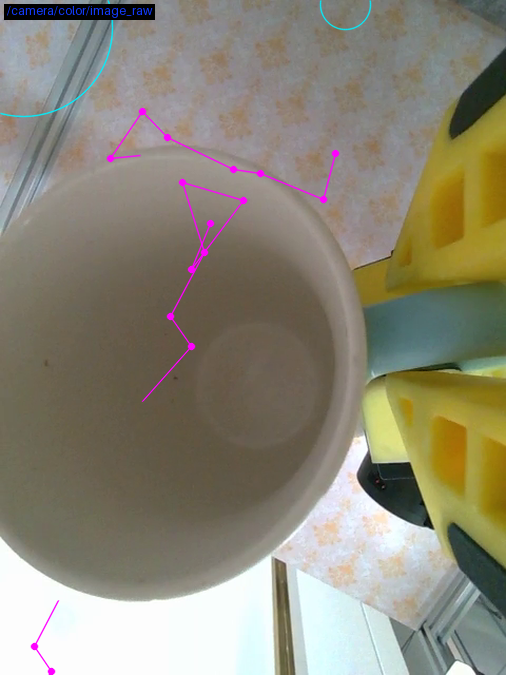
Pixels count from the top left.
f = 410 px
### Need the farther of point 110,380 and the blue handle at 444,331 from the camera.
Point 110,380

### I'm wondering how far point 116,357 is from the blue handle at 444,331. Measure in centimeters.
9.1 cm

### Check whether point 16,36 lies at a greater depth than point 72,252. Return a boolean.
True

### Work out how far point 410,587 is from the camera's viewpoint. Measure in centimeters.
77.7 cm

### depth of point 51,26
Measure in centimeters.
59.0 cm

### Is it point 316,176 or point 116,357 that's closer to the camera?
Point 116,357

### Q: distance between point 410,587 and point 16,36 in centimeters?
110.1 cm

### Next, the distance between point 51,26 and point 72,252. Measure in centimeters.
68.7 cm

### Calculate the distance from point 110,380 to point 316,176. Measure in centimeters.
64.2 cm

